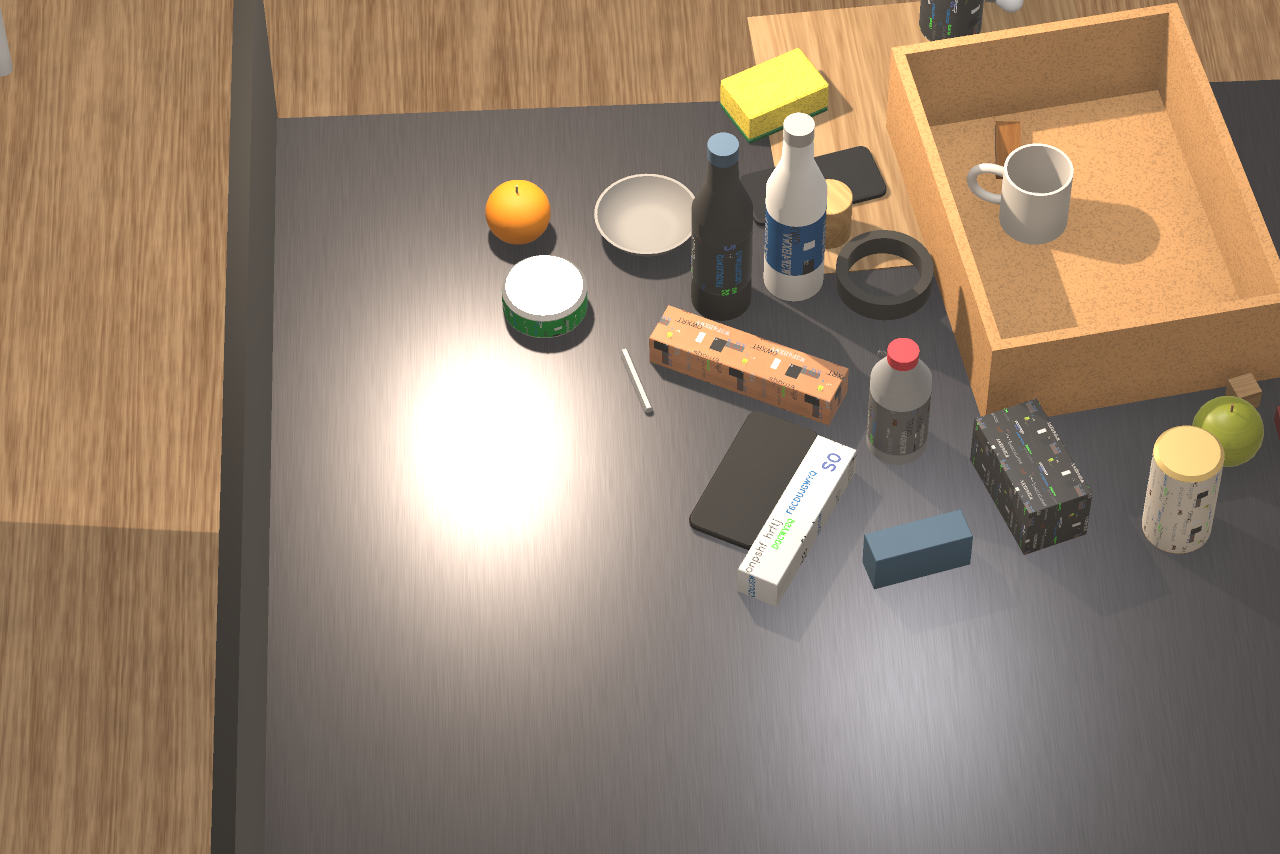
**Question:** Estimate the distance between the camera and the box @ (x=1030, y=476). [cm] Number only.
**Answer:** 363

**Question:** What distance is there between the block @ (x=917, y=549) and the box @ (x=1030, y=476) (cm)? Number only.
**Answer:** 13

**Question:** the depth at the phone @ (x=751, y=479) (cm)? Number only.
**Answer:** 371

